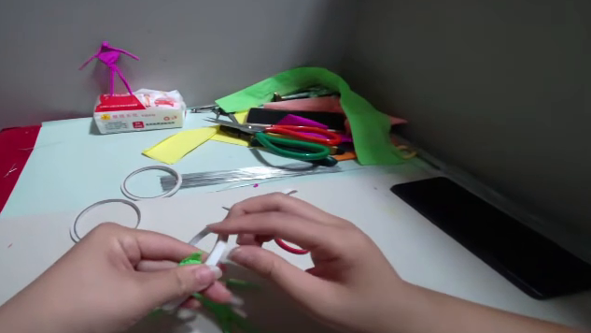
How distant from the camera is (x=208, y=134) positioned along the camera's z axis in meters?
0.498

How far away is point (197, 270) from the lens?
0.175m

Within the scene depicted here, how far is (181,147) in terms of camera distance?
0.455 metres

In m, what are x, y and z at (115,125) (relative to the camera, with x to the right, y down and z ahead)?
(-0.312, -0.097, 0.456)

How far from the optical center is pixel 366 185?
43.8cm

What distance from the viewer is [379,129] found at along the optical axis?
0.525 meters

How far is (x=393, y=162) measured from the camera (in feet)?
1.628

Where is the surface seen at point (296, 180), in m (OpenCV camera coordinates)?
(-0.001, 0.025, 0.429)

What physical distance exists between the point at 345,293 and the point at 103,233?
0.143 m

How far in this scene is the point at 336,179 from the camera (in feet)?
1.455

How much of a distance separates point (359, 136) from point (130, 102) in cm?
37.8

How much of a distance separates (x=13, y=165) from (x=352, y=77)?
66.7 cm

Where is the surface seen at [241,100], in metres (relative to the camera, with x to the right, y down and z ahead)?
(-0.103, -0.177, 0.591)

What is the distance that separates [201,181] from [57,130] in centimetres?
33.5

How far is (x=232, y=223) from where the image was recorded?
19.7cm

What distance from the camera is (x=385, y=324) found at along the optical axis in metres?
0.197

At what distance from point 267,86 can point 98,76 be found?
343mm

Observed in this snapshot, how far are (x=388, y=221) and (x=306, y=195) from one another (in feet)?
0.279
